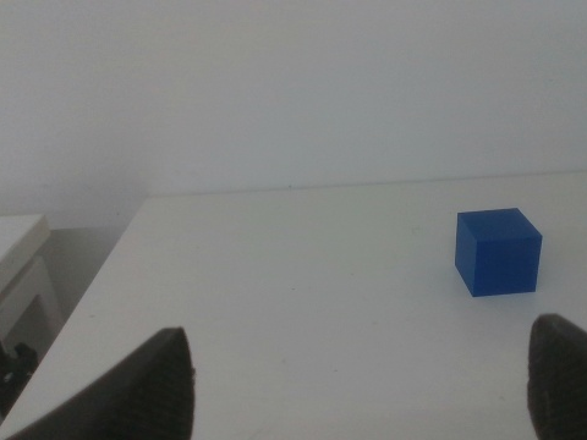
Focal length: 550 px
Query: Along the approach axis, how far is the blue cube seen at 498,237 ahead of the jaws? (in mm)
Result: Roughly 290 mm
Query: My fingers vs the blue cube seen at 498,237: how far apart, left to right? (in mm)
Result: 112 mm right
